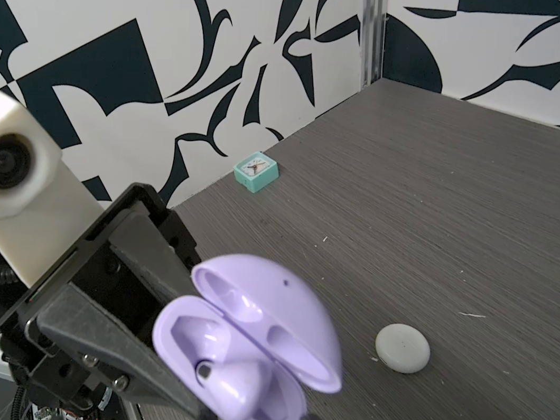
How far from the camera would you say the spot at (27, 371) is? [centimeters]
13.4 centimetres.
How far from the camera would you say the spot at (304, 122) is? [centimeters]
87.4 centimetres.
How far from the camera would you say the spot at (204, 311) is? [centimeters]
10.1 centimetres.
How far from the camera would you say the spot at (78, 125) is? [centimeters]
54.0 centimetres.
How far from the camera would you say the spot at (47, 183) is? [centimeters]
11.5 centimetres.
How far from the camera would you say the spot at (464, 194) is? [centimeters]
59.0 centimetres.
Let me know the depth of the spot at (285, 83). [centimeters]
78.5 centimetres.
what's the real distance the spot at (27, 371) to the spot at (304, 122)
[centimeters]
79.8 centimetres.
